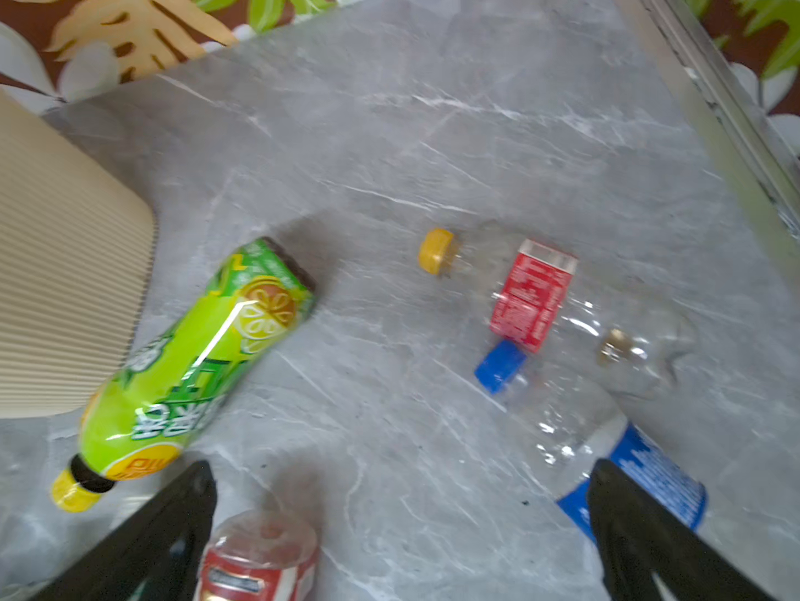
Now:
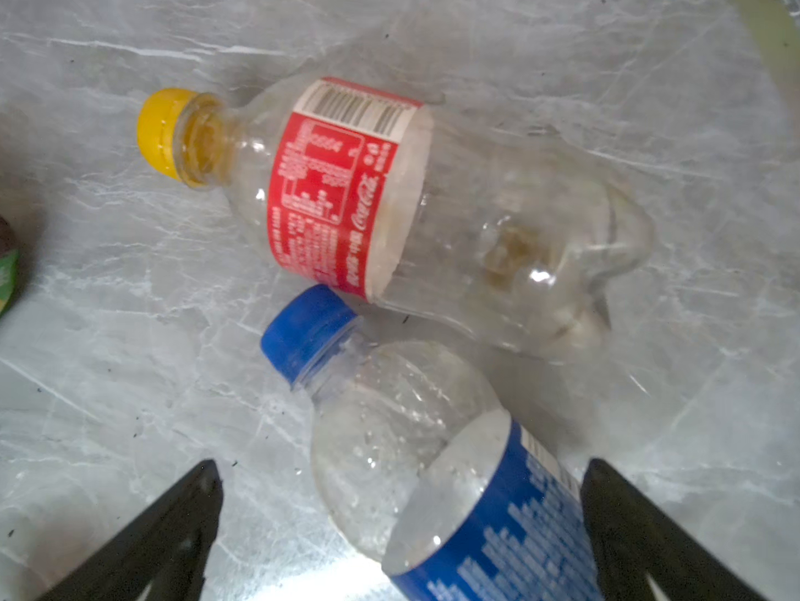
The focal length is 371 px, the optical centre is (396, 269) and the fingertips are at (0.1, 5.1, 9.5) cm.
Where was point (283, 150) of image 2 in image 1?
[514, 268]
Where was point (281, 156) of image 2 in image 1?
[513, 271]
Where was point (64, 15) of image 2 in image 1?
[355, 175]
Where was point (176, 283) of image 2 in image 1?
[397, 328]
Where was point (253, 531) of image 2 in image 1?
[426, 496]
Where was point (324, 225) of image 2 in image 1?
[530, 305]
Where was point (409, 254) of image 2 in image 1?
[562, 329]
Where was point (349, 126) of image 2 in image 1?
[547, 263]
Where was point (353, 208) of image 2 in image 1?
[547, 299]
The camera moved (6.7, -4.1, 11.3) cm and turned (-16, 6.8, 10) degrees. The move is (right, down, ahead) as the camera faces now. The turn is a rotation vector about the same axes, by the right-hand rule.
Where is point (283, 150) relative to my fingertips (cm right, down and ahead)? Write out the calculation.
Same point in image 1: (514, 268)
Lens distortion: small
Corrected for the turn = (514, 268) rotated by (16, -6.8, -10) degrees = (460, 146)
Parallax in x = 460 − 283 = 177 px
Pixels from centre = 460 − 396 = 64 px
Depth = (focal length × move right − pixels from centre × move ahead) ÷ parallax = (371 × 6.7 − 64 × 11.3) ÷ 177 = (2485.7 − 723.2) ÷ 177 = 1762.5 ÷ 177 = 10.0 cm
Right of the camera ≈ -3.1 cm
Down from the camera ≈ -3.0 cm
From the fingertips = (right, down, depth) − fingertips = (-3.1, -3.0, 10.0) − (0.1, 5.1, 9.5) = (-3.2, -8.1, 0.5) cm
Between the fingers? no
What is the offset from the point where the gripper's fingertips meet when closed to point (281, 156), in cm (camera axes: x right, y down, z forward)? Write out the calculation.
Same point in image 1: (513, 271)
Lens distortion: small
Corrected for the turn = (513, 271) rotated by (16, -6.8, -10) degrees = (460, 149)
Parallax in x = 460 − 281 = 179 px
Pixels from centre = 460 − 396 = 64 px
Depth = (focal length × move right − pixels from centre × move ahead) ÷ parallax = (371 × 6.7 − 64 × 11.3) ÷ 179 = (2485.7 − 723.2) ÷ 179 = 1762.5 ÷ 179 = 9.8 cm
Right of the camera ≈ -3.1 cm
Down from the camera ≈ -2.8 cm
From the fingertips = (right, down, depth) − fingertips = (-3.1, -2.8, 9.8) − (0.1, 5.1, 9.5) = (-3.2, -7.9, 0.3) cm
Between the fingers? no
